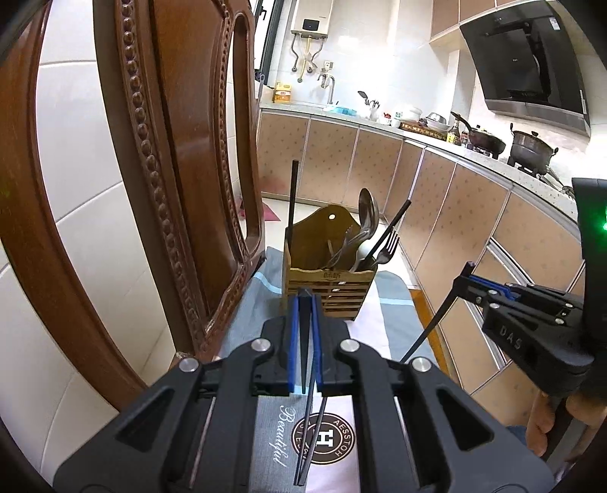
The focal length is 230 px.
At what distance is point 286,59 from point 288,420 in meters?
2.448

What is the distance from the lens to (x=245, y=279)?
0.375m

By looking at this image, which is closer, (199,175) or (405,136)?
(199,175)

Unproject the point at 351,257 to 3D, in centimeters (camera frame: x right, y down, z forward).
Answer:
(7.9, 2.7, 37.4)

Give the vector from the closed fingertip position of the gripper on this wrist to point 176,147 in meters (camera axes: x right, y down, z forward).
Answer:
(-0.116, -0.120, 0.048)

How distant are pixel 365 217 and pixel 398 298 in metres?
0.253

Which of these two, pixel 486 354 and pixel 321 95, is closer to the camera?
pixel 486 354

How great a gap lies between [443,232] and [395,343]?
858mm

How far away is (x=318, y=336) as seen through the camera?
3.42 inches

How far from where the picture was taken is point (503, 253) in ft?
1.925

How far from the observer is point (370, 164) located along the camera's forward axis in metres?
1.732

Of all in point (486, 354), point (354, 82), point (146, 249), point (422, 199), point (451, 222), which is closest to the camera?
point (146, 249)

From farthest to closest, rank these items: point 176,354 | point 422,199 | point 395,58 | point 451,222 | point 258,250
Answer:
1. point 395,58
2. point 422,199
3. point 451,222
4. point 258,250
5. point 176,354

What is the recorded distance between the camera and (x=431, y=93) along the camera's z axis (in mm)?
1510

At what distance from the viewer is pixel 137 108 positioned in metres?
0.119

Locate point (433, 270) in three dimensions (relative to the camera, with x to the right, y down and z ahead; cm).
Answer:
(66.2, 15.2, 105.8)

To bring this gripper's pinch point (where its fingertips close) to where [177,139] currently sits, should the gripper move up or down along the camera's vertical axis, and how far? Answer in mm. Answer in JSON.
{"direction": "up", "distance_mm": 128}

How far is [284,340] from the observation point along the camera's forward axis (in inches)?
3.27

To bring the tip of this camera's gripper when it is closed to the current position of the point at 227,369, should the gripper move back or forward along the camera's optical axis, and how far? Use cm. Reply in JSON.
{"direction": "back", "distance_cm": 6.7}

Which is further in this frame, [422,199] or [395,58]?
[395,58]

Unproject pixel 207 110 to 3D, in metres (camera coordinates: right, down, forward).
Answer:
(-0.111, -0.150, 0.223)

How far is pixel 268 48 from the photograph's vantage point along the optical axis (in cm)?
159.2

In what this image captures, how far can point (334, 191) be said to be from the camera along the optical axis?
1881mm

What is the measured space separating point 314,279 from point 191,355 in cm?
20.4

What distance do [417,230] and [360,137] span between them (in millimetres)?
844

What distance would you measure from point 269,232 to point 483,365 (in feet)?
4.465

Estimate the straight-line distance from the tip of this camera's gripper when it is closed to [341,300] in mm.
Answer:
268
